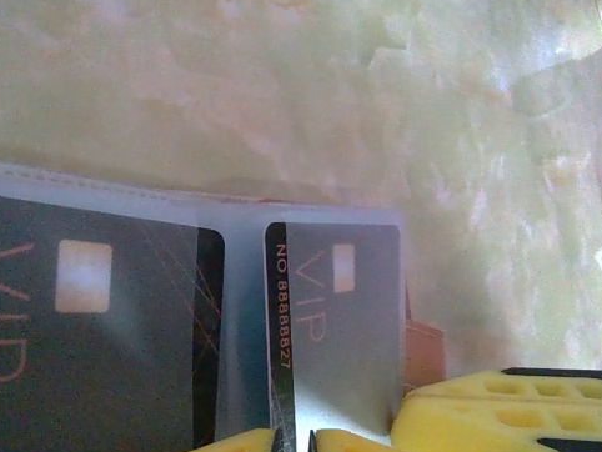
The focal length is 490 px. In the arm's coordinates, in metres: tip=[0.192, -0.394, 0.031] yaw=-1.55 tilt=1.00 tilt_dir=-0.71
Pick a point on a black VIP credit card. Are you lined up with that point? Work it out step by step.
Black VIP credit card: pixel (56, 329)
Going straight down, the gripper lands at: (263, 417)
Offset right in the picture ≈ -0.044 m
Offset up in the picture ≈ 0.017 m
Picture right, in the arm's axes = (cos(yaw), sin(yaw)) = (cos(-1.55), sin(-1.55)) = (0.021, -1.000)
Picture up, in the arm's axes = (-sin(yaw), cos(yaw)) = (1.000, 0.021)
Move = offset right · picture right + offset up · picture up = -0.044 · (0.021, -1.000) + 0.017 · (1.000, 0.021) = (0.016, 0.044) m
Goal = tip + move = (0.192, -0.394) + (0.016, 0.044) = (0.208, -0.350) m
Distance to move = √(0.016² + 0.044²) = 0.047 m
Lined up (within 0.02 m)? 0.047 ≥ 0.02, so no
